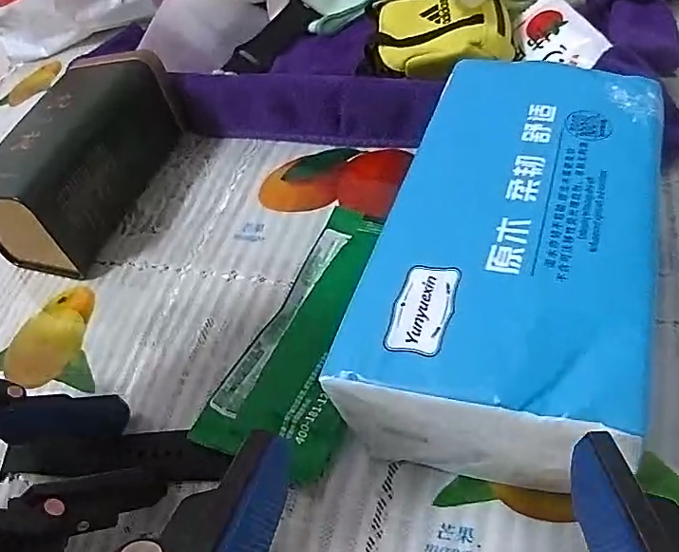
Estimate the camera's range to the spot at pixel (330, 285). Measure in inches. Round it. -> 9 in.
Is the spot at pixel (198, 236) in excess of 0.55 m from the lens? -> No.
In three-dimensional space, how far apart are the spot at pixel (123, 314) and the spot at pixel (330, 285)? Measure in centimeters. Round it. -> 11 cm.
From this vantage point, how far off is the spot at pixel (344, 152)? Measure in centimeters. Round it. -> 30 cm.
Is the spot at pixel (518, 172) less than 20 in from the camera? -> Yes.
